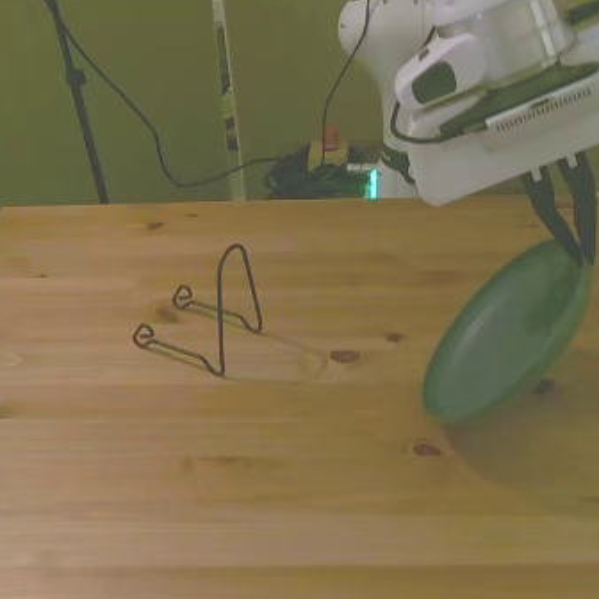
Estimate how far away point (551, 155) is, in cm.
51.1
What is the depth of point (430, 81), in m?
0.481
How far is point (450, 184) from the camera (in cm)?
52.7
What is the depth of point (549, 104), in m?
0.497
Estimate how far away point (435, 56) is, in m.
0.492
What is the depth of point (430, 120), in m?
0.498
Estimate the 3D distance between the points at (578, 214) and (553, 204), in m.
0.022
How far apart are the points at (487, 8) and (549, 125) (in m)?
0.104
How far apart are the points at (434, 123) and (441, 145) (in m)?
0.023
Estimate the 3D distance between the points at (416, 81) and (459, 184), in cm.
8.8
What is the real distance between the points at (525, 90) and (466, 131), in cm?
5.2
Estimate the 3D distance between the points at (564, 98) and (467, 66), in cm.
8.0
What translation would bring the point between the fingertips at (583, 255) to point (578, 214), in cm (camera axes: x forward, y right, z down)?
-2.6, -1.5, -3.2
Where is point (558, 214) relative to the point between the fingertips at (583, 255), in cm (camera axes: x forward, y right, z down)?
-2.5, -2.9, -3.2
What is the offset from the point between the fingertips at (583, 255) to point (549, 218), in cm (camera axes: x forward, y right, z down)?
-2.3, -3.5, -2.9
